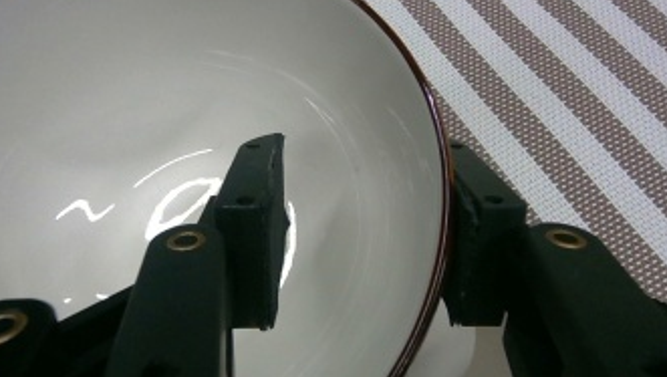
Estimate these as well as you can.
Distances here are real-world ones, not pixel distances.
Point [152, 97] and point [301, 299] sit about 8 cm from each other.
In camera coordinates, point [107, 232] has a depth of 14 cm.
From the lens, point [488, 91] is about 16 cm away.
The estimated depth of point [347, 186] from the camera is 13 cm.
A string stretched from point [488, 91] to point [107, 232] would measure 14 cm.
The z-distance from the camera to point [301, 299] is 13 cm.
